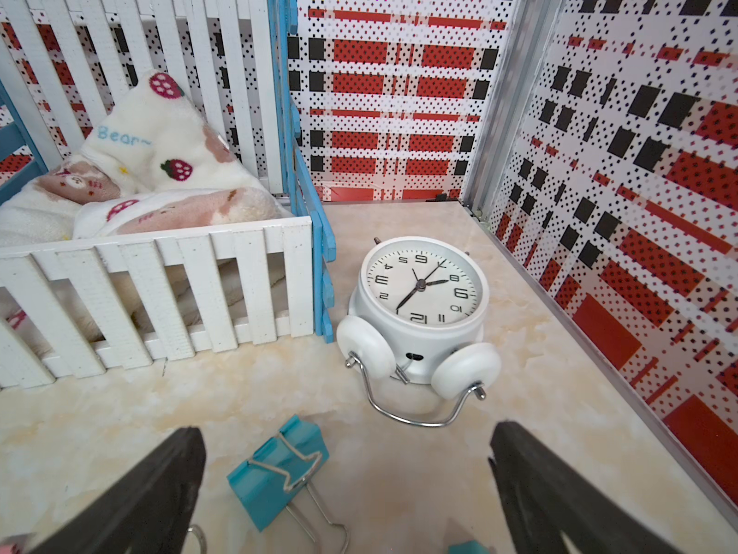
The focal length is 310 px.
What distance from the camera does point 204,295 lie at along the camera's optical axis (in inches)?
8.07

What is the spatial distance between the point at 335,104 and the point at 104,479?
43.2 centimetres

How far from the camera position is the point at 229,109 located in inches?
15.09

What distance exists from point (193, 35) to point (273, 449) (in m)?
0.39

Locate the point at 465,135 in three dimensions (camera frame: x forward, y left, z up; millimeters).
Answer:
(481, -143, 200)

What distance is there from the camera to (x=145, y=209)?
8.46 inches

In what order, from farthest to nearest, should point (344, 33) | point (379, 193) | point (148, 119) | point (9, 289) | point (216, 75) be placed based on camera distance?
point (379, 193) > point (344, 33) > point (216, 75) > point (148, 119) > point (9, 289)

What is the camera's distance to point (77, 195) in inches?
11.63

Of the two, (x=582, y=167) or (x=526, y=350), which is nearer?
(x=526, y=350)

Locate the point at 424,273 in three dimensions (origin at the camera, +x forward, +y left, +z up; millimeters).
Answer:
(272, -46, 3)

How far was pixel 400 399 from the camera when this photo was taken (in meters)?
0.23

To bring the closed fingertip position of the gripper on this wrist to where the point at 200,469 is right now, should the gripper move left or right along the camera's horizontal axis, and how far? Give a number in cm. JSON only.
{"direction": "left", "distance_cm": 4.6}

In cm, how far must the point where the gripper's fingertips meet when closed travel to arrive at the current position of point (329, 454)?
11.7

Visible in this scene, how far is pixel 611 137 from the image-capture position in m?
0.33

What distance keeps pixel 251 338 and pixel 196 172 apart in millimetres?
221

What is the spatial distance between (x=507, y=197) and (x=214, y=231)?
0.44m

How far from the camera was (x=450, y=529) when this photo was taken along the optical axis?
17.7 cm

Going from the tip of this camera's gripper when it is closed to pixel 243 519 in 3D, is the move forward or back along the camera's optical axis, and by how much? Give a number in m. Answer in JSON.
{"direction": "forward", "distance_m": 0.071}

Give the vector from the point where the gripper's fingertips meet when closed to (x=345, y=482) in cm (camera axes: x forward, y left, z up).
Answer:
(9.1, 0.8, -6.5)

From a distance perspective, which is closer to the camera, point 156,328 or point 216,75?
point 156,328

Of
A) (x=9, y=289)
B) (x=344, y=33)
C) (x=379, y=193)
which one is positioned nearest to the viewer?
(x=9, y=289)

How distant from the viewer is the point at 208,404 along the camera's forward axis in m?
0.21

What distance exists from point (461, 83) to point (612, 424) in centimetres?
40.4

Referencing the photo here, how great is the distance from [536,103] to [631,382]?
0.33 m

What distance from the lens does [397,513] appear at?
0.18 m

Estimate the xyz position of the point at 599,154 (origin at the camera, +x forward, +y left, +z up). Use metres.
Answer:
(0.347, -0.241, 0.120)
